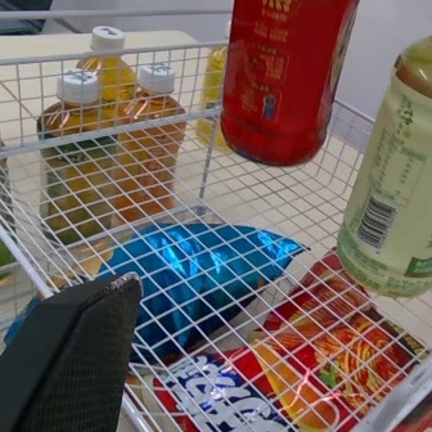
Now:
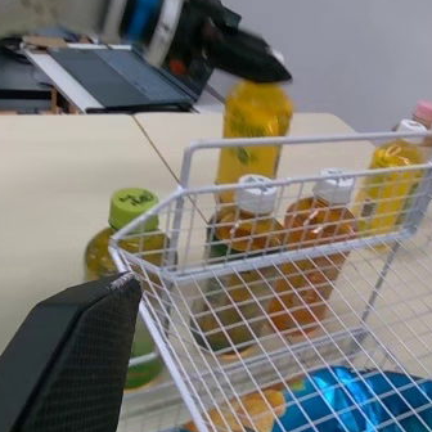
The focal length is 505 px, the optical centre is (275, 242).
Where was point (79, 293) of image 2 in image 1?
on the gripper
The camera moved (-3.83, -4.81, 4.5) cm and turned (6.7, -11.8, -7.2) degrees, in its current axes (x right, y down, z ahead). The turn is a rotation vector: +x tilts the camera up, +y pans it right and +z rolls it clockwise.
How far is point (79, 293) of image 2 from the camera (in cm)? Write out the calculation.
Match in image 1: it moves with the camera, so can't triangulate
Depth by eye: about 8.0 cm
